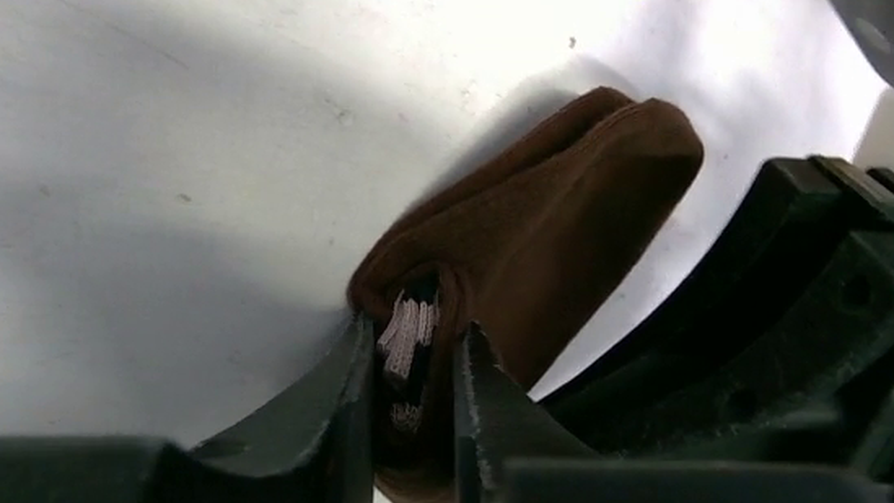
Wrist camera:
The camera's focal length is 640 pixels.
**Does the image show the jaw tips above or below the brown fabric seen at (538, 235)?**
In the image, the jaw tips are below the brown fabric seen at (538, 235).

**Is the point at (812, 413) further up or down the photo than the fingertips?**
In the photo, the point at (812, 413) appears further down.

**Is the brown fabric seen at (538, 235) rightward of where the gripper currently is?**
Yes.

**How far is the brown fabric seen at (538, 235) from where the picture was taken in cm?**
17.3cm from the camera.

